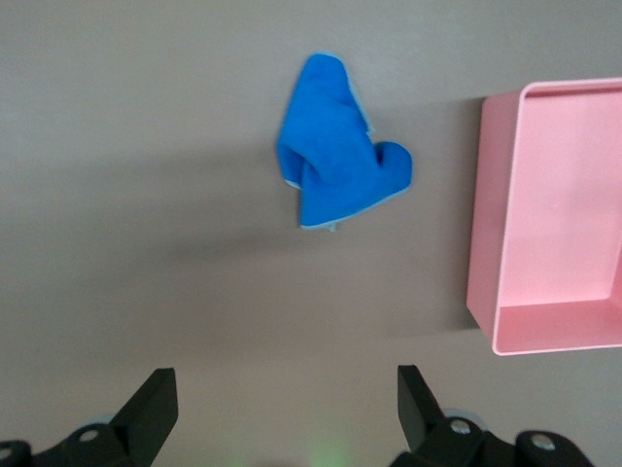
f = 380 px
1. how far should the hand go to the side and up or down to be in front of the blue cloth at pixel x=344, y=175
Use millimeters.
Right: 51 millimetres and up: 97 millimetres
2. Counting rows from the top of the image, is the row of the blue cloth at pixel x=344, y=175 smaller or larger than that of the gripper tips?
Smaller
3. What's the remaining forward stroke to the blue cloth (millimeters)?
~306 millimetres
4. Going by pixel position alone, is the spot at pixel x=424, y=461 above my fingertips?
No
